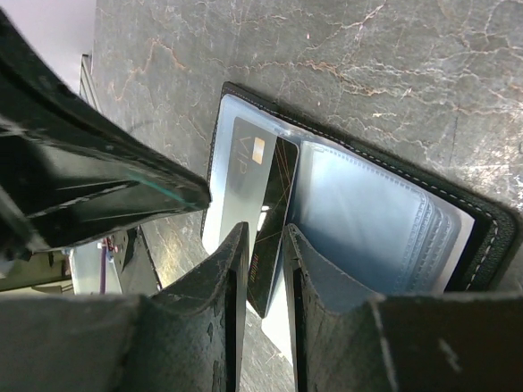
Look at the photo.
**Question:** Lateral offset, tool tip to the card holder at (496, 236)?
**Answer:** 5.9 cm to the right

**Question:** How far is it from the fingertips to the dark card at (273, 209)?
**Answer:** 1.1 cm

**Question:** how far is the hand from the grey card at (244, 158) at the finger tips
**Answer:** 4.0 cm

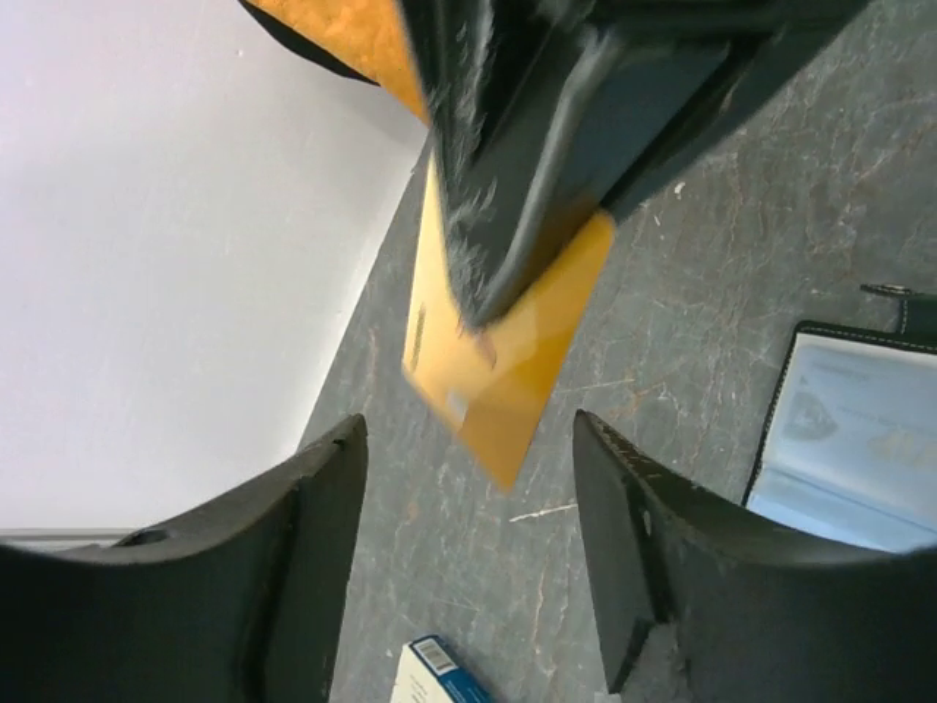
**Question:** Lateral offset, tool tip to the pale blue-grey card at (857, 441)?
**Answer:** 16.9 cm to the right

